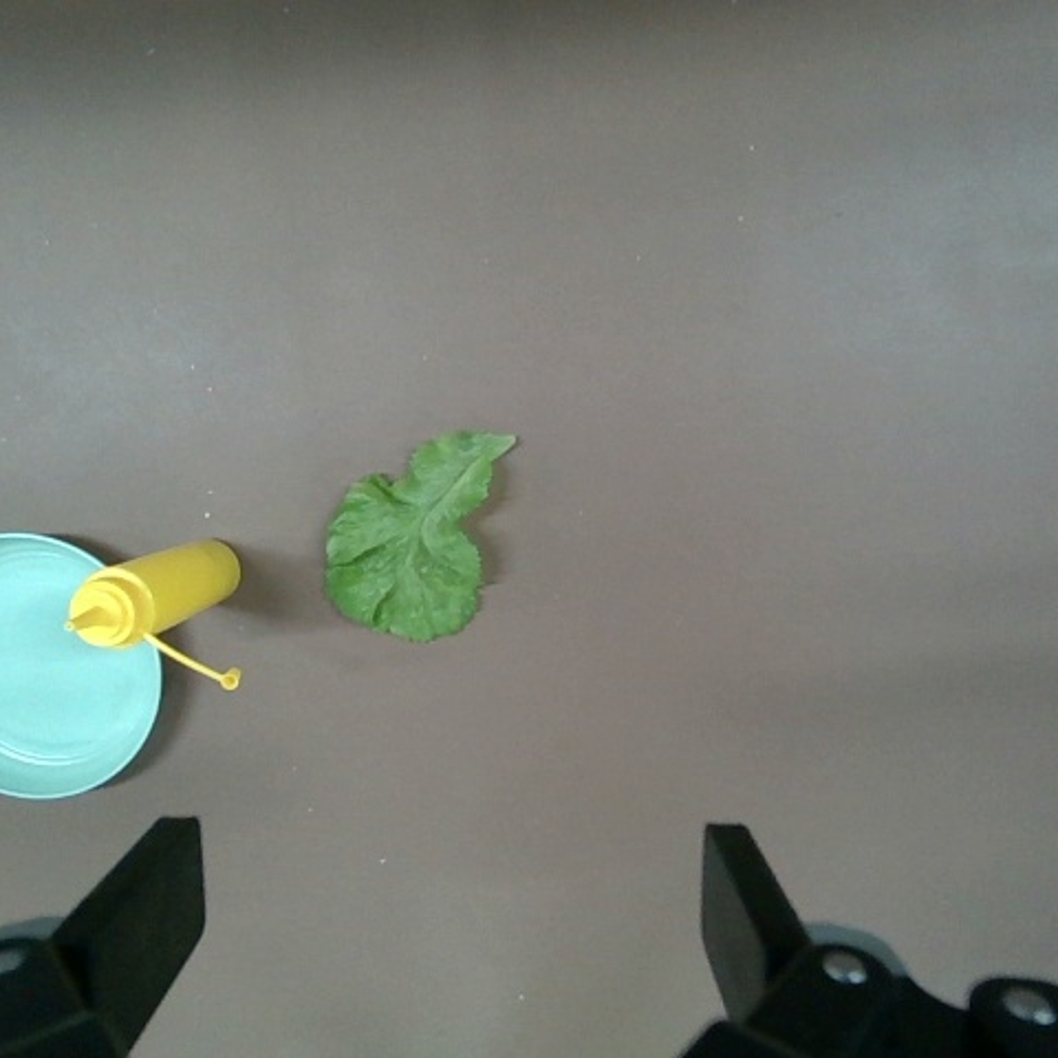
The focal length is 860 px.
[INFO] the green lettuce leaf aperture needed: 0.100 m
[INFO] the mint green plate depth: 0.633 m
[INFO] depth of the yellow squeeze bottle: 0.496 m
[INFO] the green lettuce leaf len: 0.141 m
